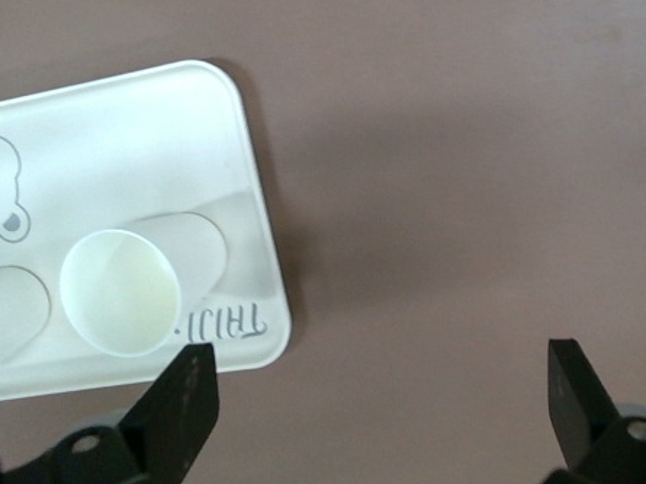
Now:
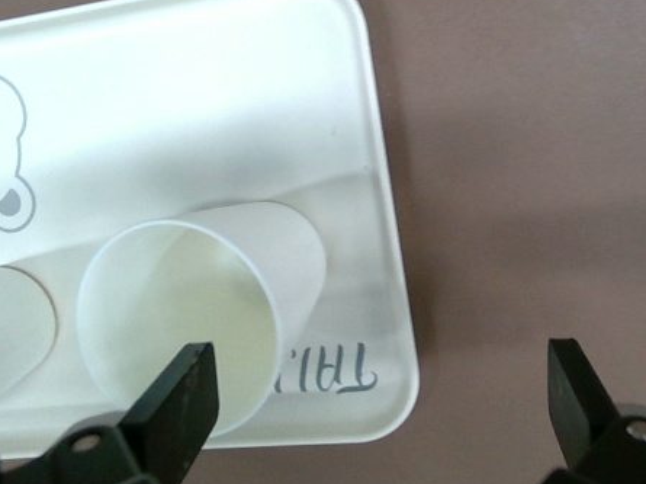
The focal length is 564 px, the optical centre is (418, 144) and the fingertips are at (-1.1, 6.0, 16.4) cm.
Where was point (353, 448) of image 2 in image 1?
[250, 372]
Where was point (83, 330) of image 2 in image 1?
[67, 306]
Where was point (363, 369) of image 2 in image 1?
[257, 321]
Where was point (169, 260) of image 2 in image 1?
[118, 255]
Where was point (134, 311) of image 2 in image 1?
[96, 286]
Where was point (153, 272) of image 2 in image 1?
[108, 263]
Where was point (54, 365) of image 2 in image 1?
[51, 330]
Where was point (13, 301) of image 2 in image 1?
[18, 291]
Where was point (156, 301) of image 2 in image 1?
[112, 282]
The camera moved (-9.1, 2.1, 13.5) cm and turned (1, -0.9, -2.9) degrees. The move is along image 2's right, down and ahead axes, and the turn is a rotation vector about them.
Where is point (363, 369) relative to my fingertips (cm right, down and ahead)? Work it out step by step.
Match in image 1: (257, 321)
Lens distortion: small
With the camera's turn undone = (257, 321) rotated by (-1, 0.9, 2.9) degrees = (257, 323)
Parallax in x = 257 - 363 = -106 px
Pixels from centre = 257 - 418 = -161 px
Depth = (focal length × move right - pixels from centre × move ahead) / parallax = (564 × (-9.1) - (-161) × 13.5) / (-106) = (-5132.4 - (-2173.5)) / (-106) = -2958.9 / (-106) = 27.9 cm
Right of the camera = (x - centre x) × depth / focal length = (363 - 418) × 27.9 / 564 = -2.7 cm
Down from the camera = (y - centre y) × depth / focal length = (369 - 144) × 27.9 / 564 = 11.1 cm
Offset = (right, down, depth) - fingertips = (-2.7, 11.1, 27.9) - (-1.1, 6.0, 16.4) = (-1.6, 5.1, 11.5) cm
If I closed now, would that point be between the fingertips? no
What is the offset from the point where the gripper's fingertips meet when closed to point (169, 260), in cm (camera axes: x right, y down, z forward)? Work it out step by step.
Match in image 1: (118, 255)
Lens distortion: too large to triangulate
Estimated depth ≈ 25.6 cm
Right of the camera = (x - centre x) × depth / focal length = (169 - 418) × 25.6 / 564 = -11.3 cm
Down from the camera = (y - centre y) × depth / focal length = (260 - 144) × 25.6 / 564 = 5.3 cm
Offset = (right, down, depth) - fingertips = (-11.3, 5.3, 25.6) - (-1.1, 6.0, 16.4) = (-10.2, -0.7, 9.2) cm
If I closed now, would that point be between the fingertips? no
